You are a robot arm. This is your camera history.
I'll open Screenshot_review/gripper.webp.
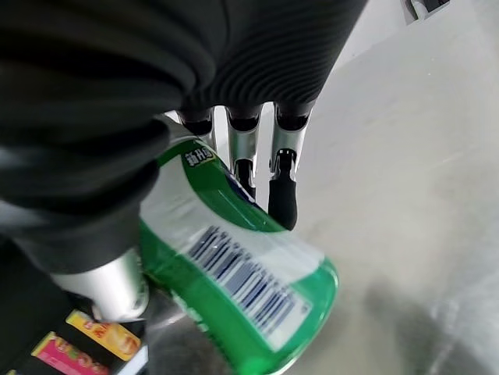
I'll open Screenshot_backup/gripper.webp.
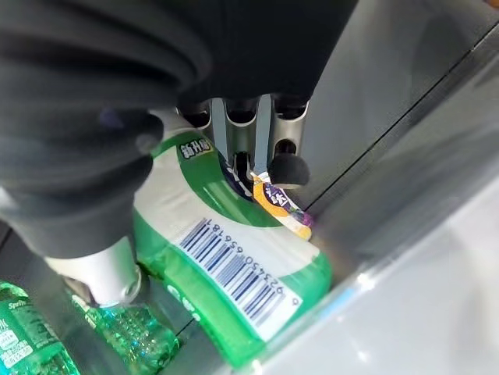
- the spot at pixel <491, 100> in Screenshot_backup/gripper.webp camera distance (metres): 0.155
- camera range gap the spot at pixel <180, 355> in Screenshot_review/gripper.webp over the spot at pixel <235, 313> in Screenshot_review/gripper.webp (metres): 0.046
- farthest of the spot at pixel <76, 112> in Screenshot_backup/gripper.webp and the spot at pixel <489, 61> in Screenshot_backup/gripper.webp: spot at pixel <489, 61> in Screenshot_backup/gripper.webp
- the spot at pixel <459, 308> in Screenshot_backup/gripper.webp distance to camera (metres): 0.066
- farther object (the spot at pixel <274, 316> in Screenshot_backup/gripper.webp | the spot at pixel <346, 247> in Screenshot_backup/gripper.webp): spot at pixel <346, 247> in Screenshot_backup/gripper.webp
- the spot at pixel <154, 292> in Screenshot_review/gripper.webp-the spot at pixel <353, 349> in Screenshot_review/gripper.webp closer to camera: spot at pixel <154, 292> in Screenshot_review/gripper.webp
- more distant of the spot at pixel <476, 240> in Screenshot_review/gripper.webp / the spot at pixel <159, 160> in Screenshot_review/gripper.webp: spot at pixel <476, 240> in Screenshot_review/gripper.webp
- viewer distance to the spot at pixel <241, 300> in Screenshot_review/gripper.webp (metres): 0.078
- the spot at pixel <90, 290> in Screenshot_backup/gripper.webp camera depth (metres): 0.069
